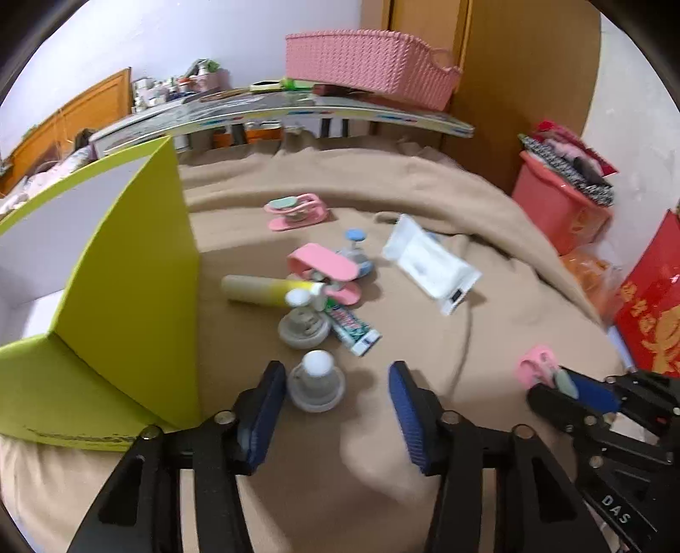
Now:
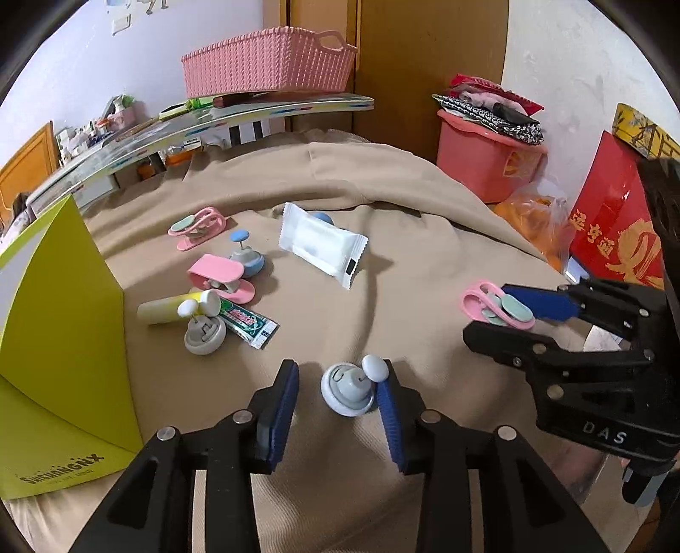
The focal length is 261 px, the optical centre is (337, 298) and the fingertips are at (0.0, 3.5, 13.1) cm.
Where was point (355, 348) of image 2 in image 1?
[454, 377]
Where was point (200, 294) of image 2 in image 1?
[310, 285]
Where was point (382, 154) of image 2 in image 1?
[480, 187]
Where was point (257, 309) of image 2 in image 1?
[359, 313]
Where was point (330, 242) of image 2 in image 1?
[443, 267]
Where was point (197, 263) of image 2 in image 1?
[301, 250]
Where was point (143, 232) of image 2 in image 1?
[230, 199]
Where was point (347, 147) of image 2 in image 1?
[448, 170]
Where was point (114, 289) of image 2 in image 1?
[192, 250]
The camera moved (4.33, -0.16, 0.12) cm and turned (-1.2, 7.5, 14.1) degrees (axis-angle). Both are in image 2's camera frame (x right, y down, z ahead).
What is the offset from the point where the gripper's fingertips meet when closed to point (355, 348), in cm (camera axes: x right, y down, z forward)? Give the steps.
In image 1: (454, 377)
Lens distortion: too large to triangulate
Depth ≈ 13.5 cm
Right of the camera = (x − centre x) × depth / focal length = (355 − 337) × 13.5 / 261 = 0.9 cm
Down from the camera = (y − centre y) × depth / focal length = (348 − 298) × 13.5 / 261 = 2.6 cm
From the fingertips = (right, down, depth) − fingertips = (0.9, 2.6, 13.5) − (0.0, 3.5, 13.1) = (0.9, -0.9, 0.4) cm
Between the fingers? maybe
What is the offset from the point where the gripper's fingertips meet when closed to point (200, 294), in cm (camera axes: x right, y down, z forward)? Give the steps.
In image 1: (310, 285)
Lens distortion: too large to triangulate
Depth ≈ 13.1 cm
Right of the camera ≈ -7.6 cm
Down from the camera ≈ -0.2 cm
From the fingertips = (right, down, depth) − fingertips = (-7.6, -0.2, 13.1) − (0.0, 3.5, 13.1) = (-7.6, -3.7, 0.0) cm
Between the fingers? no
